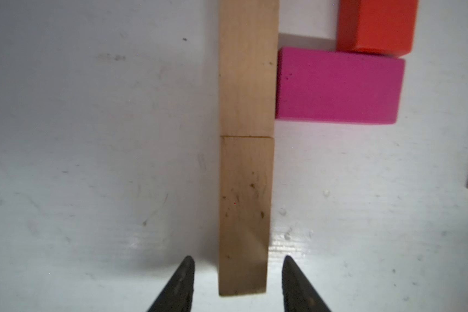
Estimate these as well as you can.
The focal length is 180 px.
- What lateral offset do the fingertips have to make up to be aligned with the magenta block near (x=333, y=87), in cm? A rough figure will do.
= right by 4
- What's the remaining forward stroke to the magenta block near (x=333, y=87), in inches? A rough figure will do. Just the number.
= 1
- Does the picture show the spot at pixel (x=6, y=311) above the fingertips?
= No.
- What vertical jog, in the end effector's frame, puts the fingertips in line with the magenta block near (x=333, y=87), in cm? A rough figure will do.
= up by 8
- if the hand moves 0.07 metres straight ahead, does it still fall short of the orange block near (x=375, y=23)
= No.
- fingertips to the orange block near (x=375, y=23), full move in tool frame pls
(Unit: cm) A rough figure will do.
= right by 6; up by 10; forward by 4
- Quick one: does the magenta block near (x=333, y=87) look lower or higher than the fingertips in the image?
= Higher.
